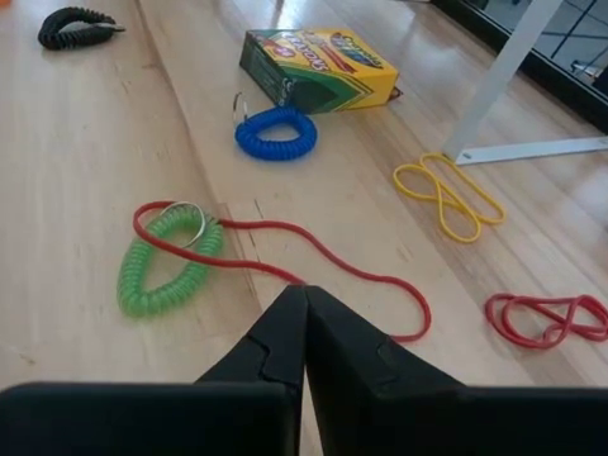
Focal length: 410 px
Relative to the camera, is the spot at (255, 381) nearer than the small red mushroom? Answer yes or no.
I don't see a small red mushroom.

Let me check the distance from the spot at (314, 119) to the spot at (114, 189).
14.9 centimetres

